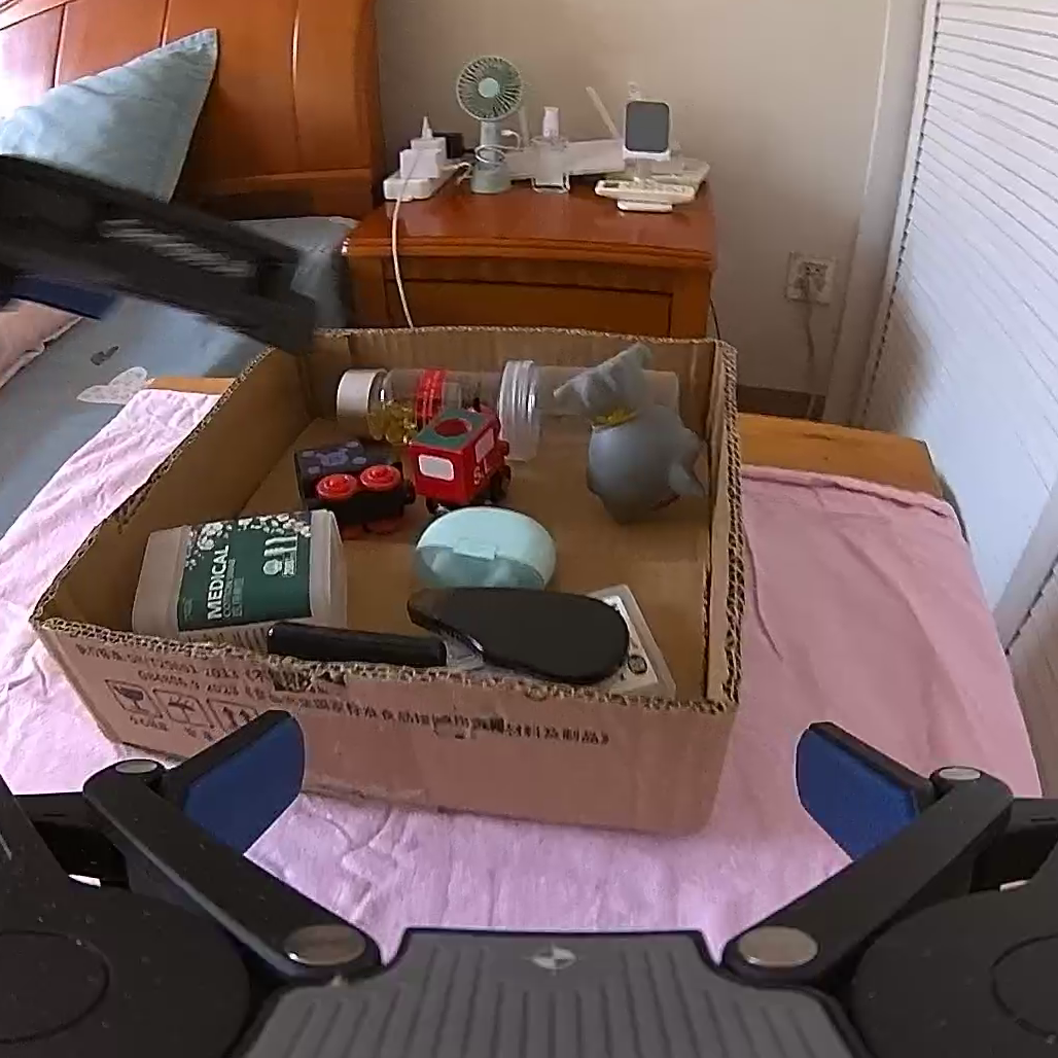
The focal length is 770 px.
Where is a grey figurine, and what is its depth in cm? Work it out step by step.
Location: (643, 455)
Endpoints: (594, 367), (665, 504)
Apparent span = √((665 − 594)² + (504 − 367)²) = 154 px
True span ≈ 6.8 cm
Distance = focal length × true span / apparent span = 770 × 6.8 / 154 = 34.0 cm
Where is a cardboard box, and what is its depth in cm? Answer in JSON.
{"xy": [415, 738], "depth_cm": 22.9}
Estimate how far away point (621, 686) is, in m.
0.271
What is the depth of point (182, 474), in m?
0.324
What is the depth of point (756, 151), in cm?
109.7
